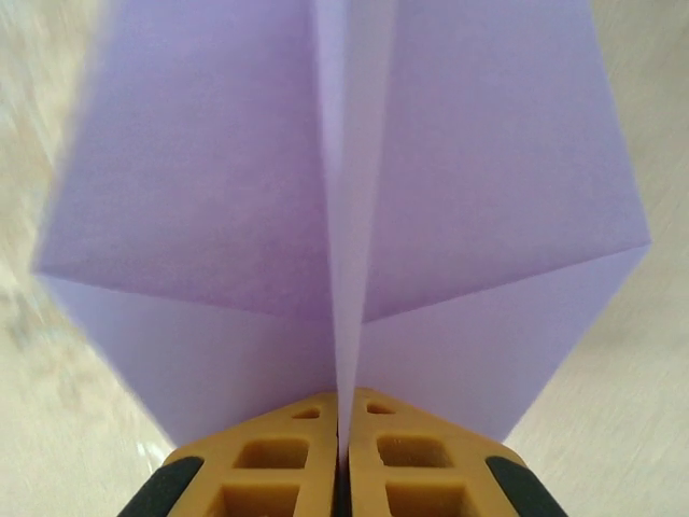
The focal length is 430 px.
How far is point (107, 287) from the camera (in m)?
0.129
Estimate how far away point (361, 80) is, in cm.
9.0
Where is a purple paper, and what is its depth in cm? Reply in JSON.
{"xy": [319, 194], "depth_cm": 9.8}
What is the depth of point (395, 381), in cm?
9.9
